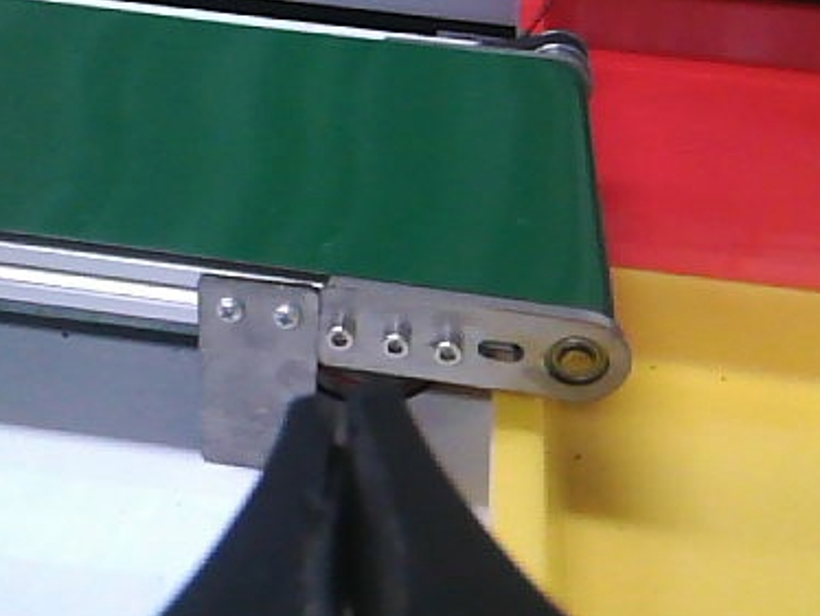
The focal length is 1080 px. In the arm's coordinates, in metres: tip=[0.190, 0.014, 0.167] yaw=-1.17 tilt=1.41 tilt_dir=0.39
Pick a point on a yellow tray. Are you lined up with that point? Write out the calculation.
Yellow tray: at (792, 525)
Going straight down, the gripper lands: below the picture
Offset right in the picture ≈ 0.132 m
Offset up in the picture ≈ 0.137 m
Picture right, in the arm's axes = (cos(yaw), sin(yaw)) = (cos(-1.17), sin(-1.17)) = (0.390, -0.921)
Picture up, in the arm's axes = (-sin(yaw), cos(yaw)) = (0.921, 0.390)
Move = offset right · picture right + offset up · picture up = 0.132 · (0.390, -0.921) + 0.137 · (0.921, 0.390) = (0.178, -0.068) m
Target = tip + move = (0.190, 0.014) + (0.178, -0.068) = (0.368, -0.054) m
Length of the move = √(0.178² + (-0.068)²) = 0.191 m
Lined up (within 0.02 m)? 0.191 ≥ 0.02, so no
